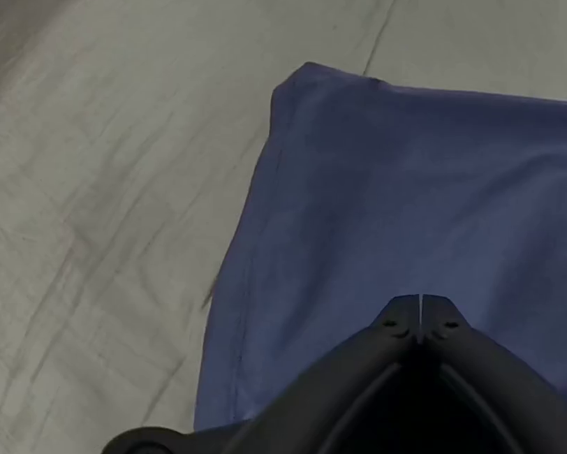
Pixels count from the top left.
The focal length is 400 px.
Less than 10cm from the camera: is that where pixel (210, 45) is? Yes or no? no
Tell me if the spot @ (549, 244) is nearer to the camera than 30cm. Yes or no? yes
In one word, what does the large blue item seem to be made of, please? Fabric
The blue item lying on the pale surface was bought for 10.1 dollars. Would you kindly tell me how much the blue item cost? 10.1 dollars
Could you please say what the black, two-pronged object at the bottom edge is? It is the robot's gripper.
From where the camera stands, is pixel (262, 97) or pixel (188, 383) closer? pixel (188, 383)
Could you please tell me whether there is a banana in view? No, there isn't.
